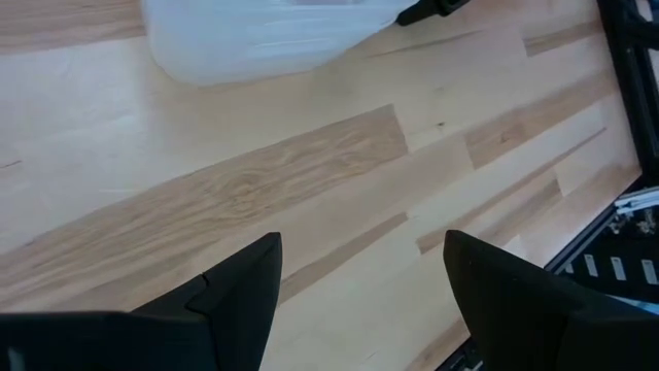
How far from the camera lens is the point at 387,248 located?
0.926 ft

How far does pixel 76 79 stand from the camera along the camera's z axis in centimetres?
18.7

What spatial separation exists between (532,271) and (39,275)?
22.5cm

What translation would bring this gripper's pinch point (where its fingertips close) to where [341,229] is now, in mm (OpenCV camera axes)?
(-3, 13, 153)

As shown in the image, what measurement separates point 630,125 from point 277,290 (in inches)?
25.52

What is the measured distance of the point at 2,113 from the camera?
171 mm

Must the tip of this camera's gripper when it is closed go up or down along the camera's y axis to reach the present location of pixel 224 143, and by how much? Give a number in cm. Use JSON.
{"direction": "up", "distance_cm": 4.9}

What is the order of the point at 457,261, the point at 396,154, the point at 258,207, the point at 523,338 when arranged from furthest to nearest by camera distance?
the point at 396,154 > the point at 258,207 > the point at 457,261 > the point at 523,338

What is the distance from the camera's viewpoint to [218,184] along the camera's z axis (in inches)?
8.68

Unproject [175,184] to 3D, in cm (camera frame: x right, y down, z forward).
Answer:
(-9.8, -0.2, 20.8)

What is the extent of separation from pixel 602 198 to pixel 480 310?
19.95 inches

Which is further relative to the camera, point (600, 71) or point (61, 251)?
point (600, 71)

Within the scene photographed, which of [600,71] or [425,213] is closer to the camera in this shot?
[425,213]

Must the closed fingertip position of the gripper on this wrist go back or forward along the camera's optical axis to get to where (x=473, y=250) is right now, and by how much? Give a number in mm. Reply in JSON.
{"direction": "back", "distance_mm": 21}

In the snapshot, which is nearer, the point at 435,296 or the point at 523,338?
the point at 523,338

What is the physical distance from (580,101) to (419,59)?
0.952 ft

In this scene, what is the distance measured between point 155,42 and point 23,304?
158mm

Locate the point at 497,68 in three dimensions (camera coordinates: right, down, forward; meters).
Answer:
(0.185, -0.134, 0.370)

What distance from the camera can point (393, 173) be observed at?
0.291 metres

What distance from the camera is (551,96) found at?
41.7 centimetres

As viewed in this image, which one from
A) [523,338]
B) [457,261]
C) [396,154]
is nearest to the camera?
[523,338]

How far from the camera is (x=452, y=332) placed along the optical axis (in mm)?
311

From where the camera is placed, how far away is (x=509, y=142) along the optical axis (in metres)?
0.370

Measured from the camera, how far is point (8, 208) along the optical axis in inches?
6.70

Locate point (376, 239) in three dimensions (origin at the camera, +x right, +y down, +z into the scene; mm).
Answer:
(36, 42, 277)

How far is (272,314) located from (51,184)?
16.4cm

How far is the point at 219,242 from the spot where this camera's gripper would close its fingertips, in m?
0.139
